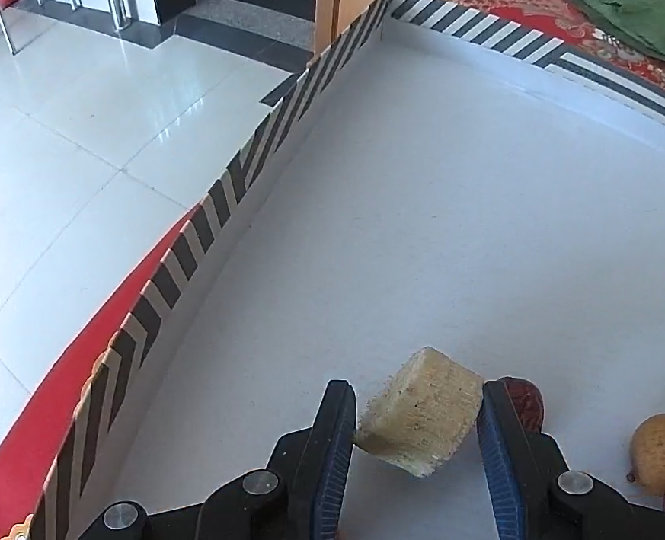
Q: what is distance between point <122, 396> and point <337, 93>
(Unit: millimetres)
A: 154 mm.
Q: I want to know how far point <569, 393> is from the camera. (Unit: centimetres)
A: 14.3 cm.
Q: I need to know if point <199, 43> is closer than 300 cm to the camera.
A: Yes.
